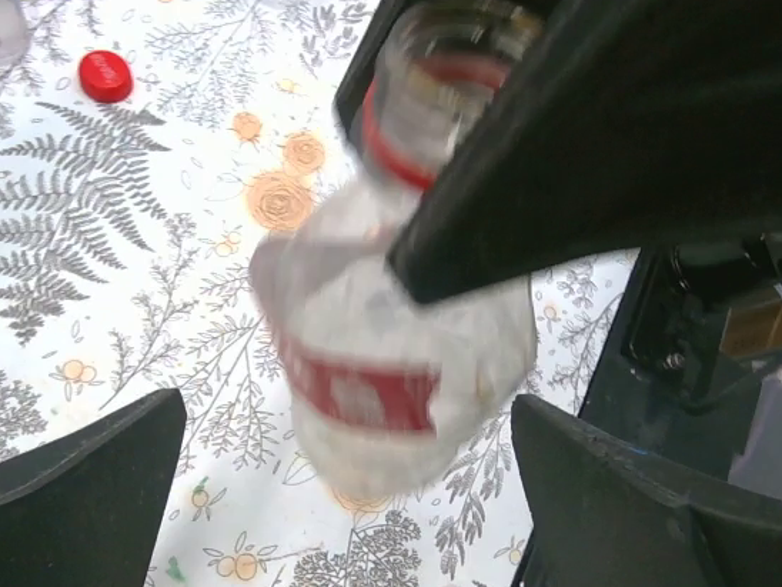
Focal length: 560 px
**To approach the red cap near (107, 82), should a gripper at the image's centre head right or left in the picture?**
left

**If the red cap near (107, 82) were knocked straight sideways toward the closer of the photo's left and right edges, which edge would it head for, left or right?**
left

